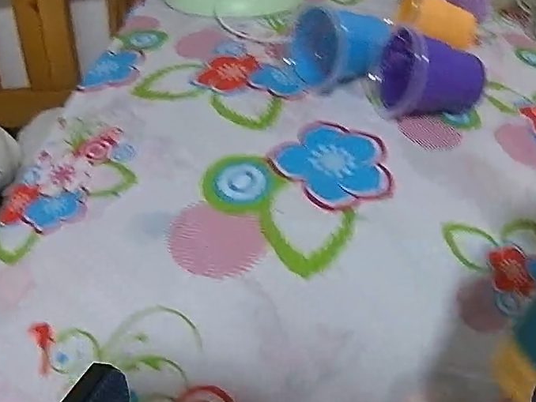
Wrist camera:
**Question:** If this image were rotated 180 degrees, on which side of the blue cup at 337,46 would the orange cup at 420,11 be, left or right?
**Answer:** left

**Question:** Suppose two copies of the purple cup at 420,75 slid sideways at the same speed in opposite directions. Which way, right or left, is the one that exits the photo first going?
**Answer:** right

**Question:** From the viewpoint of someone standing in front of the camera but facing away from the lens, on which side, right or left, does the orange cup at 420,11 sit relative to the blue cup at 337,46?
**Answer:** right

